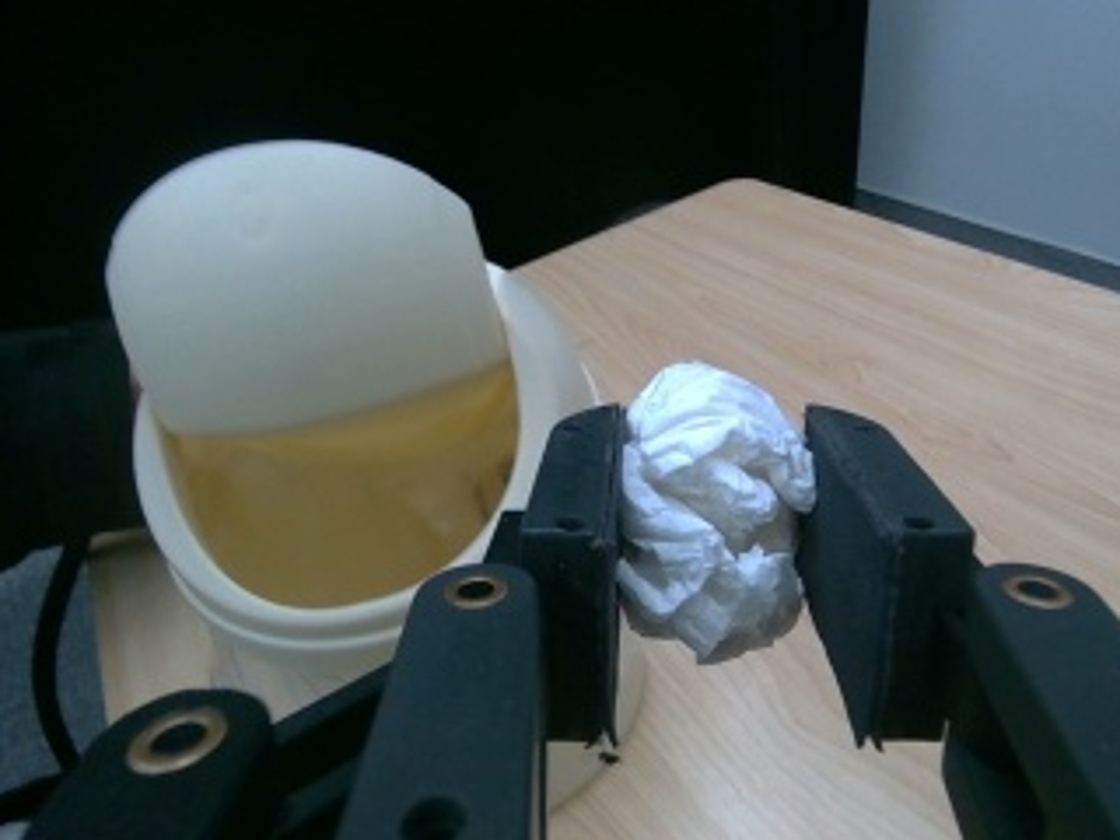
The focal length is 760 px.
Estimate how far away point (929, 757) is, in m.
0.270
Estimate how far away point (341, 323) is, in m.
0.177
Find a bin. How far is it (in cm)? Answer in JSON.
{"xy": [320, 540], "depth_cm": 27.0}
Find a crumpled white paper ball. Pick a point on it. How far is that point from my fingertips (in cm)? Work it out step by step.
Where the fingertips would meet: at (709, 463), depth ≈ 11.2 cm
Crumpled white paper ball: at (705, 505), depth ≈ 9.2 cm
Ahead = object depth - fingertip depth = 9.2 - 11.2 = -2.0 cm
Right of the fingertips ≈ -0.2 cm
Down from the fingertips ≈ 0.4 cm
Straight-line distance = √(ahead² + right² + down²) = √((-2.0)² + (-0.2)² + 0.4²) = 2.0 cm
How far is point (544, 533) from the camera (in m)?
0.073
